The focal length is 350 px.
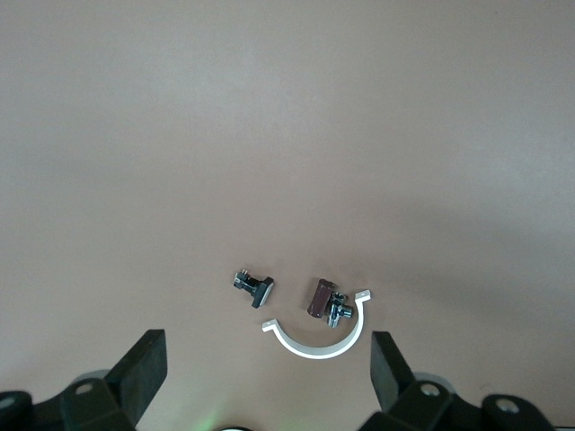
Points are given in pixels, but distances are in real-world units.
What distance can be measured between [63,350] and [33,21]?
61.2 cm

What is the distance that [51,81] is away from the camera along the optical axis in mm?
590

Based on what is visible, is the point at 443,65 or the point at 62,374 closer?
the point at 443,65

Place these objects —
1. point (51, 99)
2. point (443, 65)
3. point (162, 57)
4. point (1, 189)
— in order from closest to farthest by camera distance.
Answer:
point (443, 65) → point (162, 57) → point (51, 99) → point (1, 189)

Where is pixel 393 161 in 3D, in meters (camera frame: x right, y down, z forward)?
(0.164, -0.092, 0.551)

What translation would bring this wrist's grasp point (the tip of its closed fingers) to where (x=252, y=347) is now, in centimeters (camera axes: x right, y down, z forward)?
(-6.0, 17.9, 48.7)

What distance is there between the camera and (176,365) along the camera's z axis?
68.1 centimetres

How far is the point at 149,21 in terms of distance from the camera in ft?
1.809

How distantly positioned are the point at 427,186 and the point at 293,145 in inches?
8.80

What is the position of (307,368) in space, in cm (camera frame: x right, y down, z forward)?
(3.2, 27.8, 64.6)

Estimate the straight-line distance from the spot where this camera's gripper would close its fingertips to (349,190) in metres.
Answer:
0.432

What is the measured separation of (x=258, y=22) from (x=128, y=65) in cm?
22.5

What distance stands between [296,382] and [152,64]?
0.616m

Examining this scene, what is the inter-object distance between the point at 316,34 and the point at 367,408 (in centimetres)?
65.5

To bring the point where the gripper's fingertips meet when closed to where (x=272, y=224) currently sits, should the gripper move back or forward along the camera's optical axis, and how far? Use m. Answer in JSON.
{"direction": "forward", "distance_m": 0.433}

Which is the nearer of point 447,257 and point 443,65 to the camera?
point 443,65

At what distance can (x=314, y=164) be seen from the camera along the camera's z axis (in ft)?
1.861

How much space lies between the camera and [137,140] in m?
0.595

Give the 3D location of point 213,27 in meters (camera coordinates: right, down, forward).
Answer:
(-0.121, -0.301, 0.541)

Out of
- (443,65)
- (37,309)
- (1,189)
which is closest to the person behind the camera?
(443,65)

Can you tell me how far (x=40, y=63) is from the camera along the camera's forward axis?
586mm

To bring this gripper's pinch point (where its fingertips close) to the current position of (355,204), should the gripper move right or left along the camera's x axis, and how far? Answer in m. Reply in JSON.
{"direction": "right", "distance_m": 0.117}

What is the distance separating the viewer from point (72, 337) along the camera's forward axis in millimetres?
696

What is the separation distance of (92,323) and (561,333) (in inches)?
33.39

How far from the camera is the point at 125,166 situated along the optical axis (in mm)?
607

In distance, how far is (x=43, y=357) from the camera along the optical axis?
715mm

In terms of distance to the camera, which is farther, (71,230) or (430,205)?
(71,230)
